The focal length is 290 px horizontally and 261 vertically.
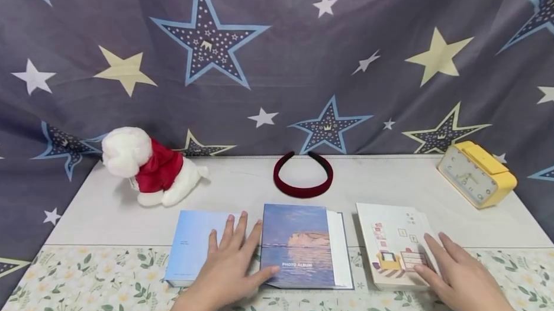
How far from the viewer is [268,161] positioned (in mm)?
745

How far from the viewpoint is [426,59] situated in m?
0.562

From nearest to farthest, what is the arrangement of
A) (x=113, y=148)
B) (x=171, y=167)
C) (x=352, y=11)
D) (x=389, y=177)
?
(x=352, y=11), (x=113, y=148), (x=171, y=167), (x=389, y=177)

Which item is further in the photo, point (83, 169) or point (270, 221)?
point (83, 169)

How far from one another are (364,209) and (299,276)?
0.192 meters

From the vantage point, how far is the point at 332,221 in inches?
22.64

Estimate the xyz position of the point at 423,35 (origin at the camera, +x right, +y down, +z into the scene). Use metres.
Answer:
(0.267, -0.243, 0.536)

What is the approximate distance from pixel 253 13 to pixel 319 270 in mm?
472

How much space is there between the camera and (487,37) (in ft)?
1.590

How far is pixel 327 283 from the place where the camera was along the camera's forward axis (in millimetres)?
469

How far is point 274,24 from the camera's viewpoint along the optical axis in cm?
45.9

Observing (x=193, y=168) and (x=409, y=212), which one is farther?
(x=193, y=168)

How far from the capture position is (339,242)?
536mm

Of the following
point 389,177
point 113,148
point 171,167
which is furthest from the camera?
point 389,177

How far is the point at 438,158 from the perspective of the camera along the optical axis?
27.98 inches

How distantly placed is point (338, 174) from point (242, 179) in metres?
0.230

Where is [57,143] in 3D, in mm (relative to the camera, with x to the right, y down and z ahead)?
(-474, -28, 627)

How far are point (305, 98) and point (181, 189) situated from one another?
343mm

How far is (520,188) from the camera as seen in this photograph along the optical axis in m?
0.633

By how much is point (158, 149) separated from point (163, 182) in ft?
0.257

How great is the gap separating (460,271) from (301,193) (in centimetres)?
33.1

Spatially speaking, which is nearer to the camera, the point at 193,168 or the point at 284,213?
the point at 284,213

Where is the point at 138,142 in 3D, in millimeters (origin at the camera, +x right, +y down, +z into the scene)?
(-262, -27, 548)
